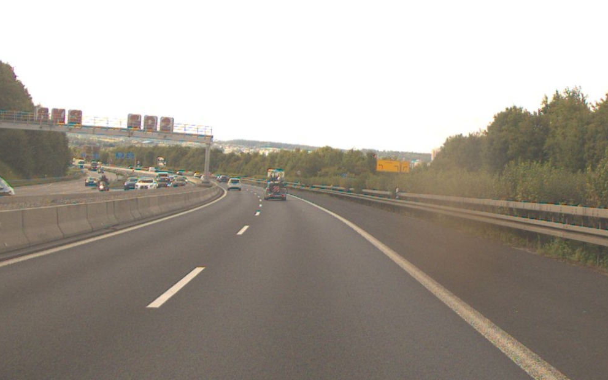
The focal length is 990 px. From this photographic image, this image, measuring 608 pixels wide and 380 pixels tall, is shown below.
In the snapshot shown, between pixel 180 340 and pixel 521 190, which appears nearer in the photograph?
pixel 180 340

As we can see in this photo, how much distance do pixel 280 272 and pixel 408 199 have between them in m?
39.2

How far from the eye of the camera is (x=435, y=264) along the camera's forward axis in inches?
757

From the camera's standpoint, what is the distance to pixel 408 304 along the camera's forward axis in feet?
42.7

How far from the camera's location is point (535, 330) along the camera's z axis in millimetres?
10524

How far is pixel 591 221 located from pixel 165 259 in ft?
33.1

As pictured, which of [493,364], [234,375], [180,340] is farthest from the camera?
[180,340]

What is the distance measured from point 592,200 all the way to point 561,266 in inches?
165

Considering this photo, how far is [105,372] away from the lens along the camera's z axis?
26.8ft

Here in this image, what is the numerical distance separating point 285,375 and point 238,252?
561 inches

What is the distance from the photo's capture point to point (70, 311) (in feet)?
39.2

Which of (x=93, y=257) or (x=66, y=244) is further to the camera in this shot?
(x=66, y=244)

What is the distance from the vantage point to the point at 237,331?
1041 centimetres

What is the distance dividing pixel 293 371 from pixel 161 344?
1872mm

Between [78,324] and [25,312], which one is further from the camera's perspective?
[25,312]

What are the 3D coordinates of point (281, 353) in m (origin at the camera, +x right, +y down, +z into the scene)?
(-0.20, 1.40, 8.95)

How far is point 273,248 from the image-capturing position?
934 inches

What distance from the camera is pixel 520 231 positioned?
2941 centimetres

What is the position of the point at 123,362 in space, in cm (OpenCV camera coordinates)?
(-153, 140, 852)

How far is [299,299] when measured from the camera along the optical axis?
1333cm

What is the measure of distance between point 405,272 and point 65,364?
9.85 metres

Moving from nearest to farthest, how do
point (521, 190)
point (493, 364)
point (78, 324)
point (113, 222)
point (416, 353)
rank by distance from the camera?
point (493, 364) < point (416, 353) < point (78, 324) < point (521, 190) < point (113, 222)

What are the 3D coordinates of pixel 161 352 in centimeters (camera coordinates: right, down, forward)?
(-131, 142, 920)
